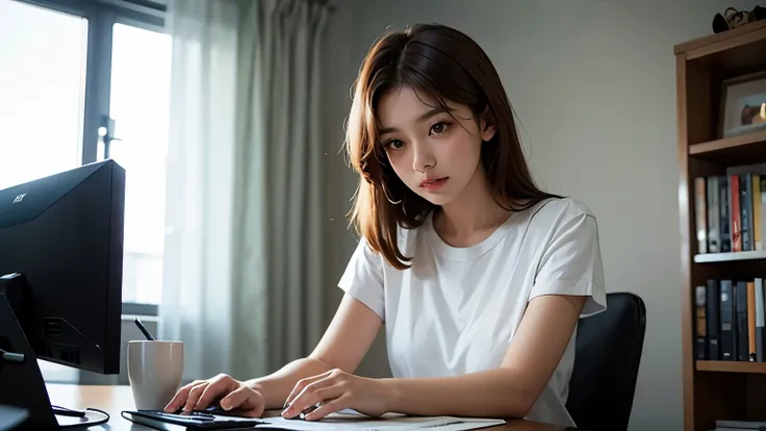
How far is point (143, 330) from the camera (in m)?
1.19
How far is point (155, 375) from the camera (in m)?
1.10
